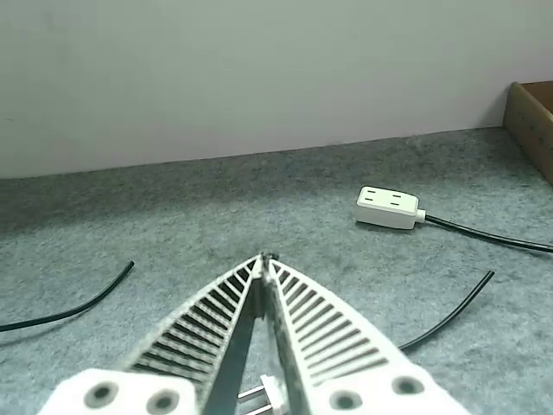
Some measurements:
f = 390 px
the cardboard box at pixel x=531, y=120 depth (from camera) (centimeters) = 38.0
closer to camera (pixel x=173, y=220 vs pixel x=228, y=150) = pixel x=173, y=220
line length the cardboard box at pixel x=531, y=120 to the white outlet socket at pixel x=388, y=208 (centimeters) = 18.6
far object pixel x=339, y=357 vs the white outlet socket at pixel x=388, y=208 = white outlet socket at pixel x=388, y=208
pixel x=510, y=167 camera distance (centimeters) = 38.4
